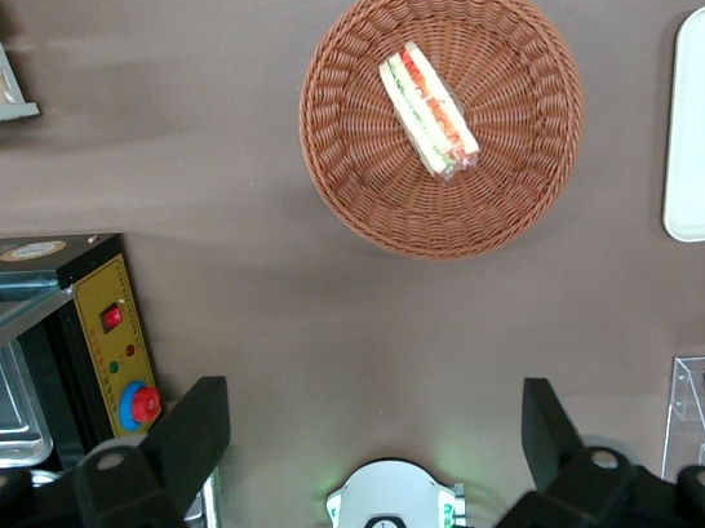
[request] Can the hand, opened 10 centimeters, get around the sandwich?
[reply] yes
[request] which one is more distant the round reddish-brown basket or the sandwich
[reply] the round reddish-brown basket
